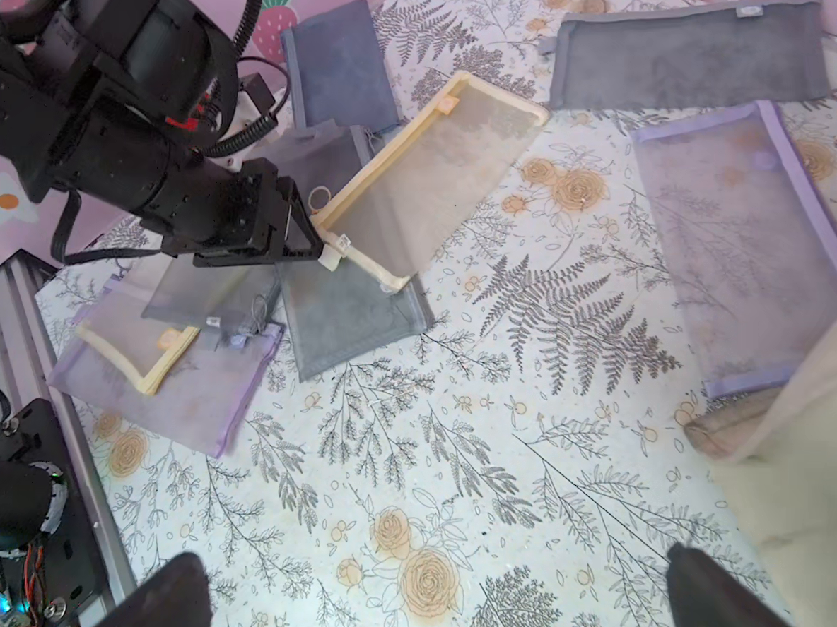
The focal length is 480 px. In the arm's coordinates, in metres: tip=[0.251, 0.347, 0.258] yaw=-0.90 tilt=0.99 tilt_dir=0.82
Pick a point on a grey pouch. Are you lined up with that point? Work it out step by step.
Grey pouch: pixel (351, 316)
Spot straight below the gripper: (520, 594)
Gap right in the image ≈ -0.132 m
Gap up in the image ≈ 0.198 m
Image right, in the arm's axes = (cos(yaw), sin(yaw)) = (cos(-0.90), sin(-0.90)) = (0.622, -0.783)
Image up, in the arm's axes = (-sin(yaw), cos(yaw)) = (0.783, 0.622)
Move = gap right * image right + gap up * image up = -0.132 * (0.622, -0.783) + 0.198 * (0.783, 0.622) = (0.073, 0.227) m
Goal = tip + move = (0.251, 0.347) + (0.073, 0.227) = (0.324, 0.574) m
Distance to move = sqrt(0.073^2 + 0.227^2) = 0.238 m
Lined up (within 0.02 m)? 0.238 >= 0.02, so no
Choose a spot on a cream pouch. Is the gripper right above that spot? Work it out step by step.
Cream pouch: pixel (440, 184)
Spot straight below the gripper: (520, 594)
Gap right in the image ≈ -0.052 m
Gap up in the image ≈ 0.321 m
Image right, in the arm's axes = (cos(yaw), sin(yaw)) = (cos(-0.90), sin(-0.90)) = (0.622, -0.783)
Image up, in the arm's axes = (-sin(yaw), cos(yaw)) = (0.783, 0.622)
Move = gap right * image right + gap up * image up = -0.052 * (0.622, -0.783) + 0.321 * (0.783, 0.622) = (0.219, 0.240) m
Goal = tip + move = (0.251, 0.347) + (0.219, 0.240) = (0.470, 0.587) m
Distance to move = sqrt(0.219^2 + 0.240^2) = 0.325 m
Lined up (within 0.02 m)? 0.325 >= 0.02, so no
